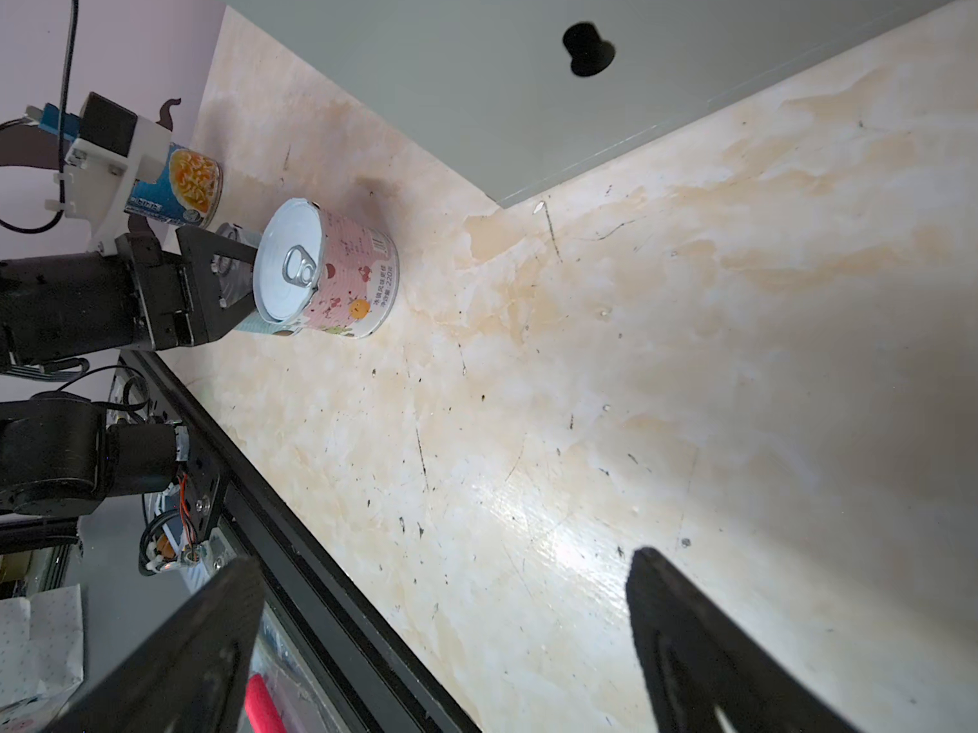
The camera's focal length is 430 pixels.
Please report the distance between the fingertips and the pink can seen at (339, 271). -> About 18.8 cm from the pink can seen at (339, 271).
